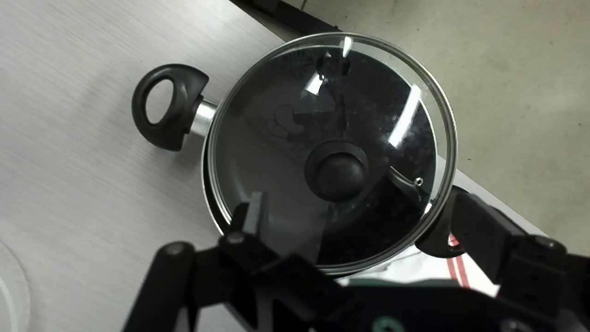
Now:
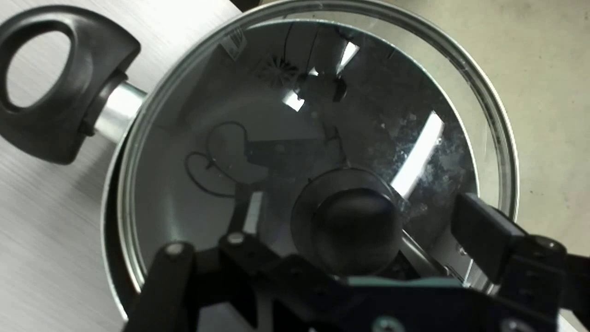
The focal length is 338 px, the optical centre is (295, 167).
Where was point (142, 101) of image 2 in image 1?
[214, 111]
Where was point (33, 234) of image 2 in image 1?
[154, 191]
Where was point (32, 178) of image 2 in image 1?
[149, 158]
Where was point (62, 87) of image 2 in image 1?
[172, 111]
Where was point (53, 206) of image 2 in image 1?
[163, 174]
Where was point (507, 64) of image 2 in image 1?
out of view
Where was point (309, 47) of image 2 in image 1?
[309, 65]
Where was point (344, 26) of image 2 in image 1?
[329, 50]
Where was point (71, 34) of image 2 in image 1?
[173, 80]
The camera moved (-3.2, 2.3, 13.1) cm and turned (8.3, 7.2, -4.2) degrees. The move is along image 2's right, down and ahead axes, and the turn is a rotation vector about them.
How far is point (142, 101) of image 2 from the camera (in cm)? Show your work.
In image 1: (214, 111)
Lens distortion: small
Corrected for the turn = (214, 111) rotated by (-8.3, -7.2, 4.2) degrees = (172, 152)
Shift in y = 152 − 101 = 51 px
Pixels from centre = 152 − 167 = -15 px
Depth = (focal length × move down − pixels from centre × move ahead) / shift = (338 × 2.3 − (-15) × 13.1) / 51 = (777.4 − (-196.5)) / 51 = 973.9 / 51 = 19.1 cm
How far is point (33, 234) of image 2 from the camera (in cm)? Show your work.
In image 1: (154, 191)
Lens distortion: small
Corrected for the turn = (154, 191) rotated by (-8.3, -7.2, 4.2) degrees = (94, 231)
Shift in x = 94 − 33 = 61 px
Pixels from centre = 94 − 295 = -201 px
Depth = (focal length × move right − pixels from centre × move ahead) / shift = (338 × (-3.2) − (-201) × 13.1) / 61 = (-1081.6 − (-2633.1)) / 61 = 1551.5 / 61 = 25.4 cm
